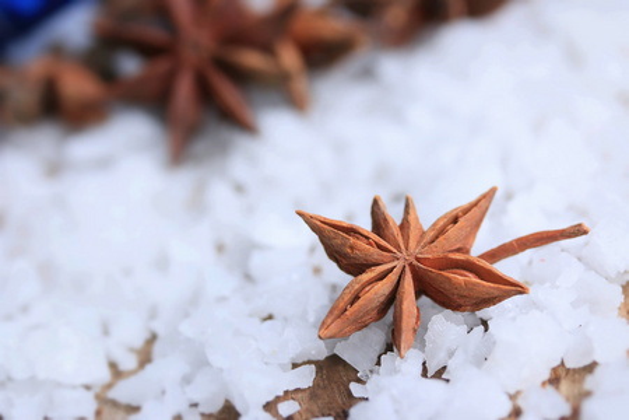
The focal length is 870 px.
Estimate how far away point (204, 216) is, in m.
0.14
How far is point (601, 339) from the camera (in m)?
0.11
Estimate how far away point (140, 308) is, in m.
0.13
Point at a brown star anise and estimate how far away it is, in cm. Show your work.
Location: (418, 266)
Edge pixels: (345, 272), (586, 233)
Size in the image = √((586 - 345)² + (272 - 233)²) = 244 px
True size ≈ 3.1 cm
Depth = focal length × true size / size in the image = 870 × 3.1 / 244 = 11.1 cm
